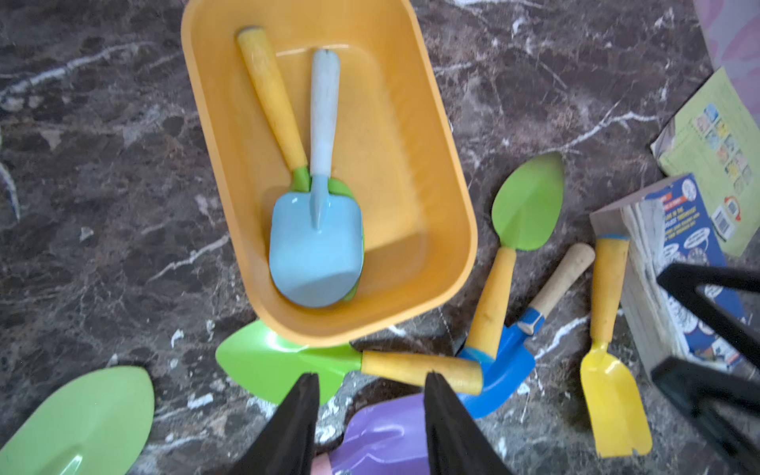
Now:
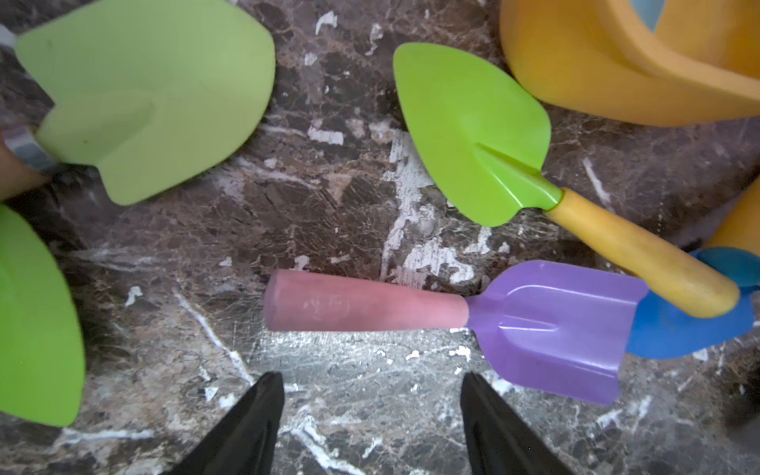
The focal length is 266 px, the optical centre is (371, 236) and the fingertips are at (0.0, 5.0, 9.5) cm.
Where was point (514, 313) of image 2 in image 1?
[376, 440]
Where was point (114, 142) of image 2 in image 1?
out of view
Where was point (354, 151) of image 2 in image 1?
[222, 399]
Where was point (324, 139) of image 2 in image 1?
[200, 403]
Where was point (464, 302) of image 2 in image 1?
[327, 460]
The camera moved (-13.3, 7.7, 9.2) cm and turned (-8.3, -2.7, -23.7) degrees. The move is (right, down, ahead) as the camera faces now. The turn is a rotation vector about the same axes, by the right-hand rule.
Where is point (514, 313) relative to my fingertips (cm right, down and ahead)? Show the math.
In image 1: (376, 440)
Lens distortion: small
Corrected for the turn = (376, 440) rotated by (8.3, 2.7, 23.7) degrees = (320, 374)
Disparity in x = 320 - 514 = -194 px
Pixels from centre = 320 - 371 = -51 px
Depth = (focal length · move right - pixels from centre · move ahead) / disparity = (266 · (-13.3) - (-51) · 9.2) / (-194) = (-3537.8 - (-469.2)) / (-194) = -3068.6 / (-194) = 15.8 cm
Right of the camera ≈ 8.5 cm
Down from the camera ≈ 4.3 cm
Offset = (right, down, depth) - fingertips = (8.5, 4.3, 15.8) - (0.0, 5.0, 9.5) = (8.5, -0.7, 6.3) cm
Would closing now pinch that exact spot? no
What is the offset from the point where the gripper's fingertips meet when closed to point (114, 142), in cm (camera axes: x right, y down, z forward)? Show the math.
In image 1: out of view, so can't triangulate
Estimated depth ≈ 11.9 cm
Right of the camera ≈ -11.5 cm
Down from the camera ≈ -4.0 cm
Offset = (right, down, depth) - fingertips = (-11.5, -4.0, 11.9) - (0.0, 5.0, 9.5) = (-11.5, -9.0, 2.4) cm
Would closing now pinch that exact spot? no
